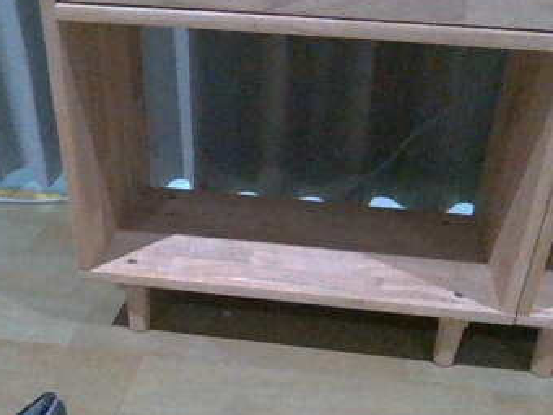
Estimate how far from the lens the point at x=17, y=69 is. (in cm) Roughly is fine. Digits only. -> 120
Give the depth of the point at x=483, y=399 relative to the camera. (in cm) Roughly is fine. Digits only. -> 86
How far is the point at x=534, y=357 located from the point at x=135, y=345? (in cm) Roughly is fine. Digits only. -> 57
